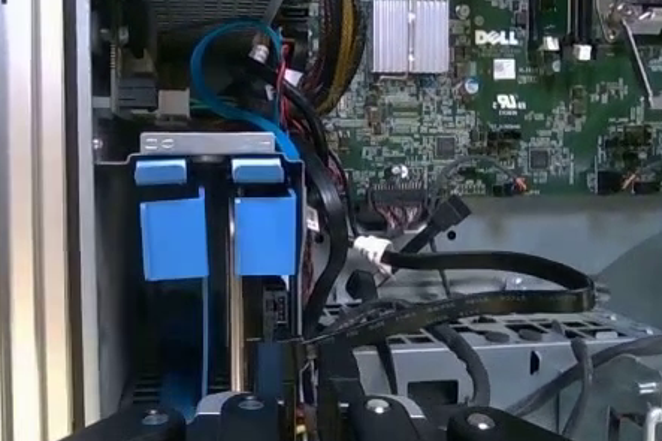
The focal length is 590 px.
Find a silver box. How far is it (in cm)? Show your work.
Position in the image: (410, 23)
Opposite edges: (372, 35), (449, 35)
Apparent span = 449 - 372 = 77 px
True span ~ 4.4 cm
Depth = focal length * true span / apparent span = 590 * 4.4 / 77 = 33.7 cm
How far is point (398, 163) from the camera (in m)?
0.338
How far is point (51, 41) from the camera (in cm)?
34.0
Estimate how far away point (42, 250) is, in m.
0.343
